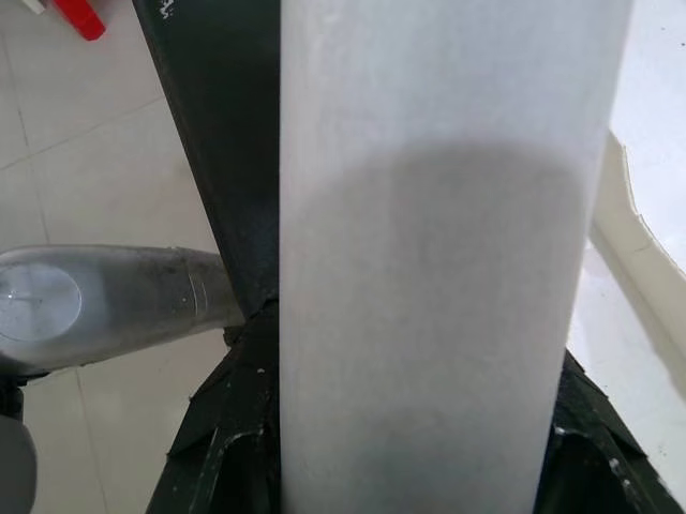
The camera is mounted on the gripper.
Question: If I'm looking through this camera, how far away is point (534, 494)? Use a full sentence.
Answer: Seen from the camera, point (534, 494) lies at a depth of 6 cm.

Question: Can you tell how far point (250, 283) is from the camera? Use a full sentence.
Answer: Seen from the camera, point (250, 283) lies at a depth of 15 cm.

Question: So how far away from us is point (210, 53) in this picture? Use a full sentence.
Answer: The estimated depth of point (210, 53) from the camera is 19 cm.

Question: Along the viewing direction, how far away is point (85, 345)? Use a full sentence.
Answer: From where the picture was taken, point (85, 345) is about 32 cm away.

Question: What distance separates point (656, 363) from the camera? Use a full sentence.
Answer: Along the camera's viewing axis, point (656, 363) is 18 cm out.

